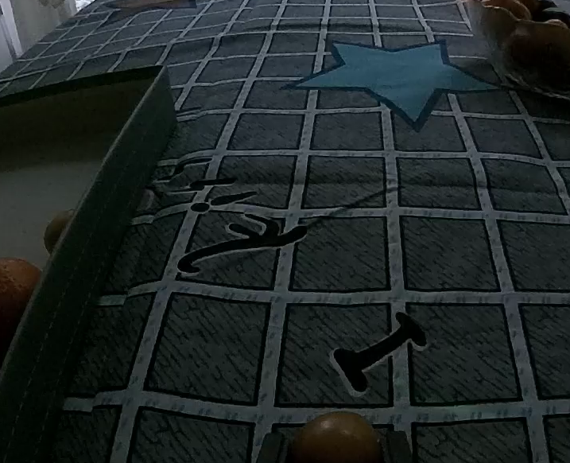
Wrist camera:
Query: which is deeper the small orange fruit at (335,443) or the dark green wall at (79,288)
Result: the dark green wall
Query: How far into the scene is the surface at (308,282), counting from the camera?
Result: about 6.6 in
Query: Depth check: which is nearer the camera, the surface at (425,114) or the surface at (537,347)?
Result: the surface at (537,347)
Query: Could you tell me how far apart the small orange fruit at (335,443) and the surface at (308,282) really are?
Result: about 2.8 in
